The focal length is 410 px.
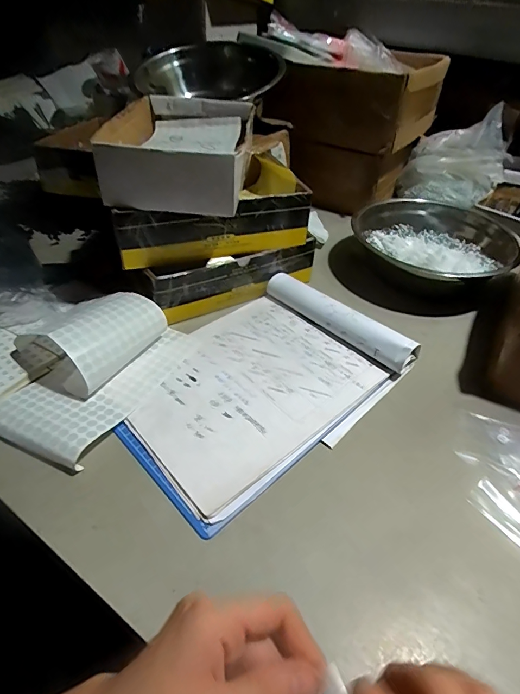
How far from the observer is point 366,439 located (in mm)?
426

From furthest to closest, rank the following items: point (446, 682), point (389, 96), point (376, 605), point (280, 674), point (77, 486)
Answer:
1. point (389, 96)
2. point (77, 486)
3. point (376, 605)
4. point (280, 674)
5. point (446, 682)

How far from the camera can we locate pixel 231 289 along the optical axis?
1.823ft

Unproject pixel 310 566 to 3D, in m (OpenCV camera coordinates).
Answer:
(0.042, 0.186, 0.347)

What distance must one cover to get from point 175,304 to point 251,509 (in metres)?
0.276

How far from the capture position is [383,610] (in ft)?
1.054

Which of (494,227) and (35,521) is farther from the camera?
(494,227)

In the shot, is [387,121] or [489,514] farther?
[387,121]

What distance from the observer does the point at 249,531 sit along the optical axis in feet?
1.170

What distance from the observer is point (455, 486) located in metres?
0.396

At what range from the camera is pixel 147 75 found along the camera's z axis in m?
0.658

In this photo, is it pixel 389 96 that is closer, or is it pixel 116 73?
pixel 389 96

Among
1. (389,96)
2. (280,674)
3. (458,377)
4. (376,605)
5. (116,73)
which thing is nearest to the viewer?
(280,674)

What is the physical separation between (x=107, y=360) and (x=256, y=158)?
0.390 m

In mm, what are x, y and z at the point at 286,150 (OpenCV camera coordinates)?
(46, -344, 720)

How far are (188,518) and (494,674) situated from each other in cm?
24.5

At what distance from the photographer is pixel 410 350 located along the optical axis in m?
0.466

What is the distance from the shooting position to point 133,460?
15.30 inches

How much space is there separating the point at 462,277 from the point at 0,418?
57.4 centimetres

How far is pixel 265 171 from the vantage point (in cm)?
61.6

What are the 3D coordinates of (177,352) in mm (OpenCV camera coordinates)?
(-100, 6, 497)

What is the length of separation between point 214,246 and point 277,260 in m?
0.096

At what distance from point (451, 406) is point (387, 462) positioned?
0.113 m
